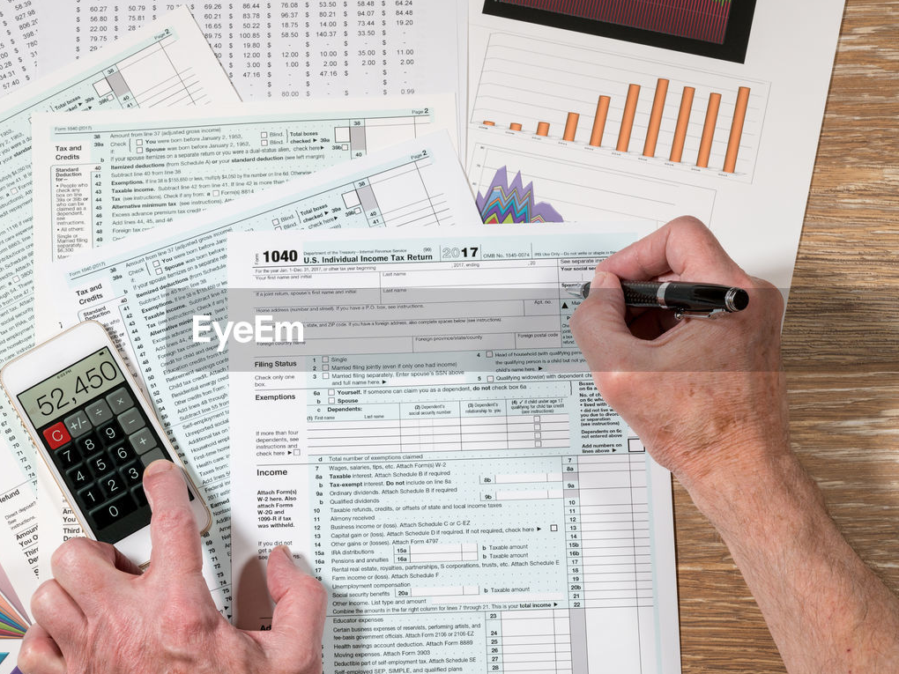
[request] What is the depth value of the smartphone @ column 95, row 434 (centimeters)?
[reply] 47.3 cm.
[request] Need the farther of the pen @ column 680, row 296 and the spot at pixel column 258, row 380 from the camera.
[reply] My answer is the spot at pixel column 258, row 380.
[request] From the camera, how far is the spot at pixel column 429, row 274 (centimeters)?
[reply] Estimated at 48.3 cm.
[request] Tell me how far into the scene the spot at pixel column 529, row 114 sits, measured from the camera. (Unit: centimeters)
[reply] The camera is 49.7 cm from the spot at pixel column 529, row 114.
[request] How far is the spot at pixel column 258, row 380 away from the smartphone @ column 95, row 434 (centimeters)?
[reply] roughly 8.9 cm
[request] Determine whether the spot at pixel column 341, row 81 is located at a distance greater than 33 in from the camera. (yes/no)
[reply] No
